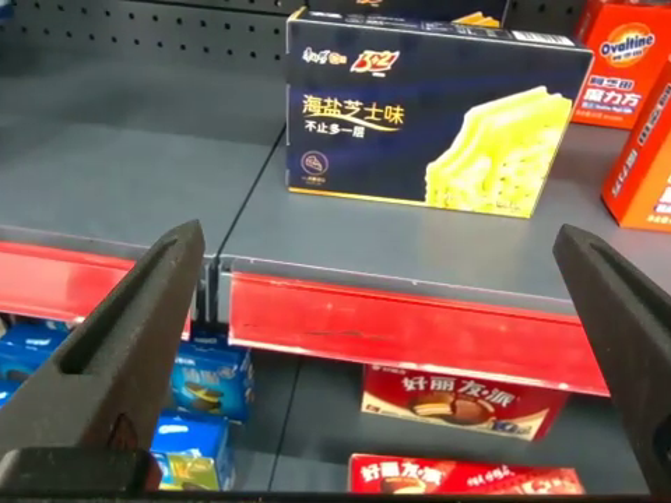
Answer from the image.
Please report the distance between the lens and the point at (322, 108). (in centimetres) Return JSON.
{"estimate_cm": 29.2}
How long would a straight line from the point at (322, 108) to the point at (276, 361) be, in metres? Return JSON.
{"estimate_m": 0.513}
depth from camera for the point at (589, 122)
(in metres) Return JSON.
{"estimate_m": 0.442}
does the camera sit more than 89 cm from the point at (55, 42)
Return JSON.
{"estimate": false}
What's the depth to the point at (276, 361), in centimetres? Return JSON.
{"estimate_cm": 72.3}
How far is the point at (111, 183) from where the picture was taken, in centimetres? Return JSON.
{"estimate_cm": 31.7}
